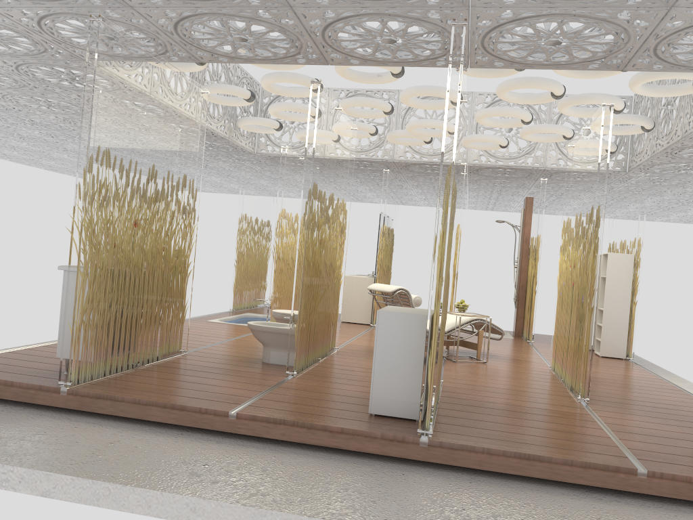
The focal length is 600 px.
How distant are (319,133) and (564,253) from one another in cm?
312

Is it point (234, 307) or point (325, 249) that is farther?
point (234, 307)

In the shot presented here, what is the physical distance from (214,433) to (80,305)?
1.31 m

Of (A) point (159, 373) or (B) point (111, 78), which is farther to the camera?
(A) point (159, 373)

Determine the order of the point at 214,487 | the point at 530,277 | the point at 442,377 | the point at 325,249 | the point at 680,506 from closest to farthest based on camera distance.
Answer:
the point at 214,487 → the point at 680,506 → the point at 442,377 → the point at 325,249 → the point at 530,277

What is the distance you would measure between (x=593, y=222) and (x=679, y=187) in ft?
20.8

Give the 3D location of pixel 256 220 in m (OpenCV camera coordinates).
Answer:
(-1.67, -0.73, 11.12)

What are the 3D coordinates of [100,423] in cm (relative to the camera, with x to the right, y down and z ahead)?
(-163, 109, 399)

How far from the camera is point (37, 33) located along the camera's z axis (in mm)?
5219

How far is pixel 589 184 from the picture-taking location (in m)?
5.48

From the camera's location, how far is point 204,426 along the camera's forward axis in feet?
12.8

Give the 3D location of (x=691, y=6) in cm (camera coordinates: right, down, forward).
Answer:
(213, -156, 370)

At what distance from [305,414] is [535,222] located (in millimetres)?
6795

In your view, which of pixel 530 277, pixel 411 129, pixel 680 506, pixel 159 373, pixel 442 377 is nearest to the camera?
pixel 680 506

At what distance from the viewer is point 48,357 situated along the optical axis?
5.17m

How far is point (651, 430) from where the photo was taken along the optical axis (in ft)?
14.4

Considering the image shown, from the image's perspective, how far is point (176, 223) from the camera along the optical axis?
18.0 ft

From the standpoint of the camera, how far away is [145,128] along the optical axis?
4851mm

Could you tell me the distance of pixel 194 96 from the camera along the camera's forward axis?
563cm

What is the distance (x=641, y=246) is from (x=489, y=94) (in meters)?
3.44

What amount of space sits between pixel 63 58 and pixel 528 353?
6618mm

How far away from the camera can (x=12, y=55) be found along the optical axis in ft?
19.5

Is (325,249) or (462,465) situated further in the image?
(325,249)
